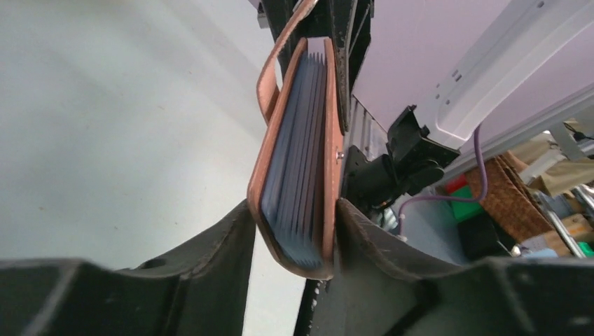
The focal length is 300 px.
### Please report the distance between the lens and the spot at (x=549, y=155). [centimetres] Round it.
Roughly 116 cm from the viewpoint.

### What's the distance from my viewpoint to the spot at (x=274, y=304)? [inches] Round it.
The spot at (x=274, y=304) sits about 10 in away.

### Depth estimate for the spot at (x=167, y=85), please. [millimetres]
300 mm, roughly.

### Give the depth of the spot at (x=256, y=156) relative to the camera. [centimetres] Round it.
Maybe 34 cm.

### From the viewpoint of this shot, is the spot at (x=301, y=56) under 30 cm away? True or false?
true

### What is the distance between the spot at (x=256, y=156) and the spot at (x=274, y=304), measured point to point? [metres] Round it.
About 0.16 m apart.

